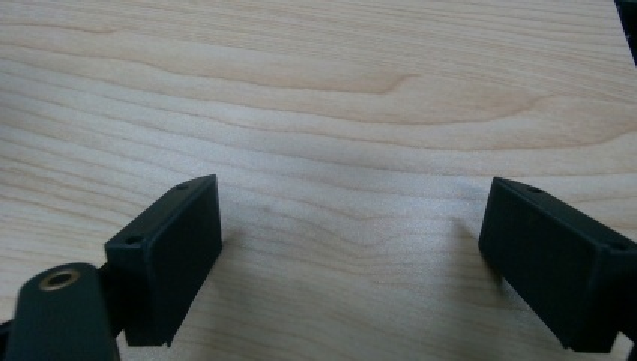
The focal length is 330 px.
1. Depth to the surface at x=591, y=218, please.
6.4 cm
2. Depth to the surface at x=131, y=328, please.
6.1 cm
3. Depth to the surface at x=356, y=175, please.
11.1 cm
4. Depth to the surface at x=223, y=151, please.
11.6 cm
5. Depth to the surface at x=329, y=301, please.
9.2 cm
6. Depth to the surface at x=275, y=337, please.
8.8 cm
